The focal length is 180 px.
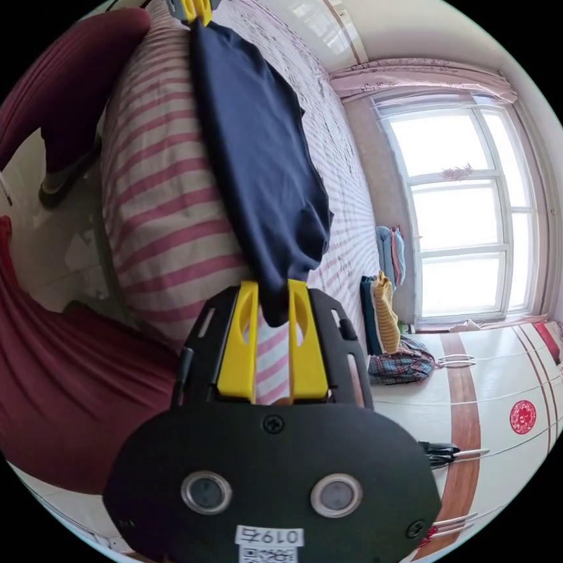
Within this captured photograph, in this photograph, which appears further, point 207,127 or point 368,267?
point 368,267

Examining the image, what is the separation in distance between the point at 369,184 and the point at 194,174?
230.9cm

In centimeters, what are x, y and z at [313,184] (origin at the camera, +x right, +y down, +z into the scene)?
(7.3, -22.2, 38.0)

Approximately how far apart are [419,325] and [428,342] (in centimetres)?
50.6

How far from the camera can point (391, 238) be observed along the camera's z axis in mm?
1597

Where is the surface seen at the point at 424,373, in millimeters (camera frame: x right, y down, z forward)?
(1118, 706, 1051)

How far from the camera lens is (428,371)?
1047 mm

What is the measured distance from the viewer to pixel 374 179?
1.818m

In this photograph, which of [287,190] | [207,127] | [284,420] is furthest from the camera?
[287,190]

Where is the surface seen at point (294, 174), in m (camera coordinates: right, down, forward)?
(0.027, -0.204, 0.315)

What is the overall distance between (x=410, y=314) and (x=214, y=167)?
2574mm

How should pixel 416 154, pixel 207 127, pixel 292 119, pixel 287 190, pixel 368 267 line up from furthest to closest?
1. pixel 416 154
2. pixel 368 267
3. pixel 292 119
4. pixel 287 190
5. pixel 207 127

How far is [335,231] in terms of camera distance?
1.764 feet

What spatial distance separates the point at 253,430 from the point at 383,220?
7.860 feet

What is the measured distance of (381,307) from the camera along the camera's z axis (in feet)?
2.576

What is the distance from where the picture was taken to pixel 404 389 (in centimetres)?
110.3

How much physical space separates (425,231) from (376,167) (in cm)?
101.3

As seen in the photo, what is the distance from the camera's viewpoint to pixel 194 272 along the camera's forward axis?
0.522ft

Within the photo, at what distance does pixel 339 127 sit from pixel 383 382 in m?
2.111

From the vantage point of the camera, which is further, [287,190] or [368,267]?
[368,267]

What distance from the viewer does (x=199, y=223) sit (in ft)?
0.535

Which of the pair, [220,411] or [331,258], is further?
[331,258]

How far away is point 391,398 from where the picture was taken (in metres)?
1.097
